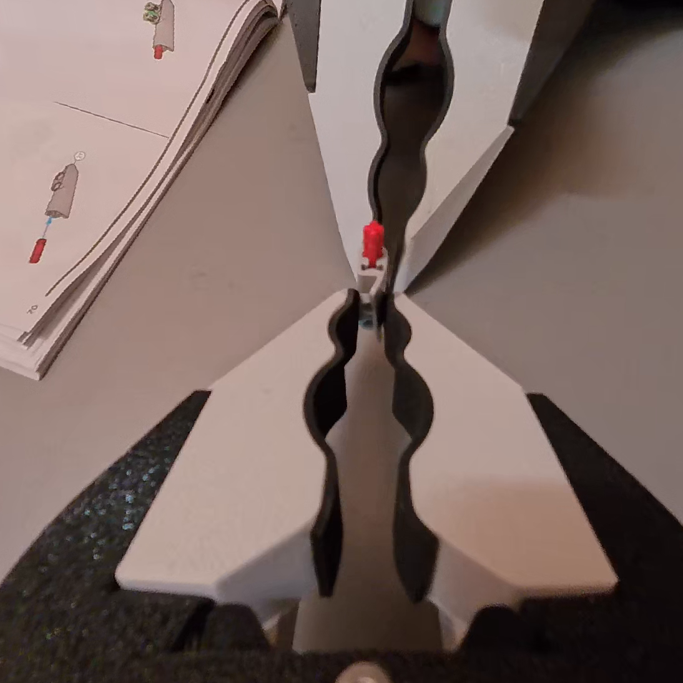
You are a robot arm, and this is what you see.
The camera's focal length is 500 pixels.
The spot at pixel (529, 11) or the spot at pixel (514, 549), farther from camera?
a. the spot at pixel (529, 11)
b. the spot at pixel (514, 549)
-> a
